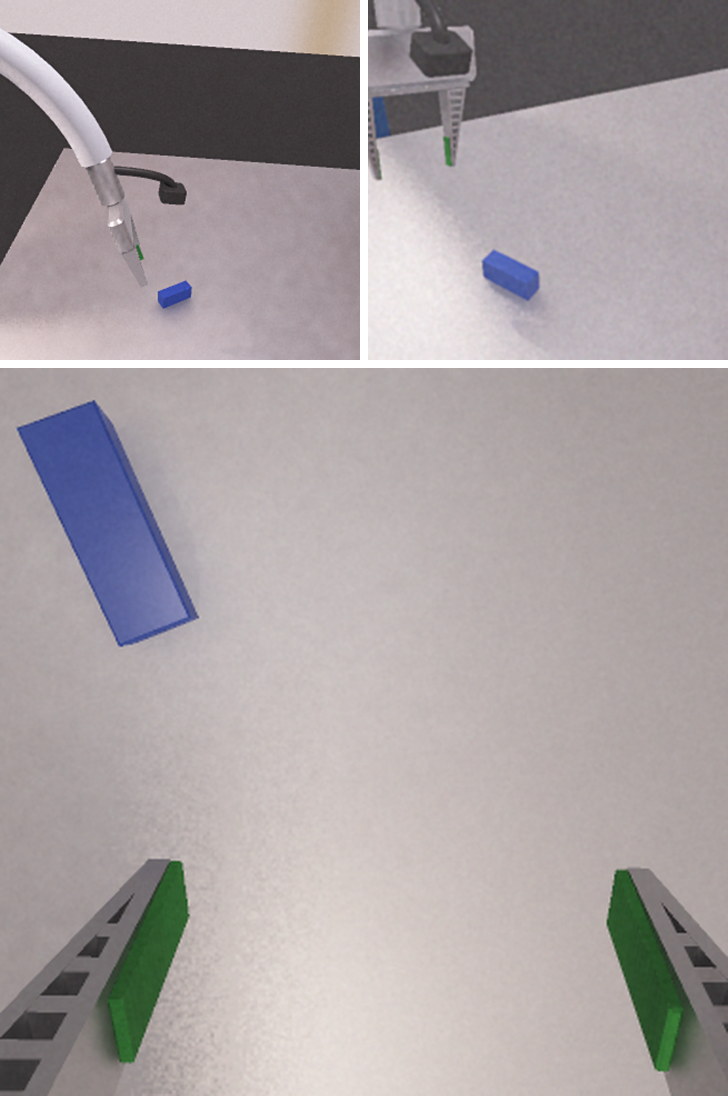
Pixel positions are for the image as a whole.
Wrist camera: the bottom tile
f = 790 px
* **the block offset left or right of the fingertips:** left: 8.4 cm
* **TCP to the block along tool axis:** 11.9 cm
